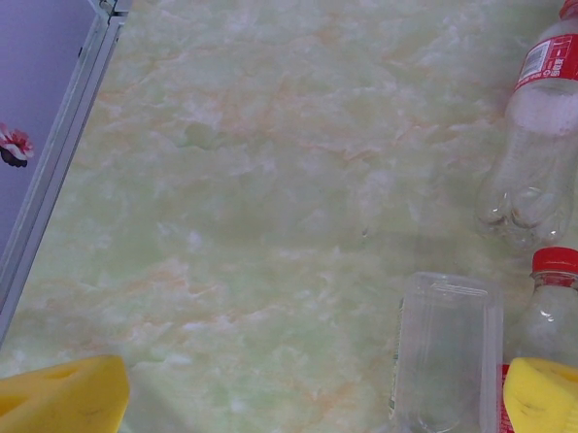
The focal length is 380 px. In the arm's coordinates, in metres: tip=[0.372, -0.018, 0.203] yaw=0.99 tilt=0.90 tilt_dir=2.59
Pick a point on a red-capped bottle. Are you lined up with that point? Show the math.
Red-capped bottle: at (559, 320)
Spot straight below the gripper: (327, 377)
Gap right in the picture ≈ 0.142 m
Gap up in the picture ≈ 0.031 m
Picture right, in the arm's axes = (cos(yaw), sin(yaw)) = (cos(0.99), sin(0.99)) = (0.549, 0.836)
Picture up, in the arm's axes = (-sin(yaw), cos(yaw)) = (-0.836, 0.549)
Move = gap right × picture right + gap up × picture up = 0.142 × (0.549, 0.836) + 0.031 × (-0.836, 0.549) = (0.052, 0.136) m
Target = tip + move = (0.372, -0.018) + (0.052, 0.136) = (0.424, 0.118) m
Distance to move = √(0.052² + 0.136²) = 0.146 m
Lined up (within 0.02 m)? 0.146 ≥ 0.02, so no
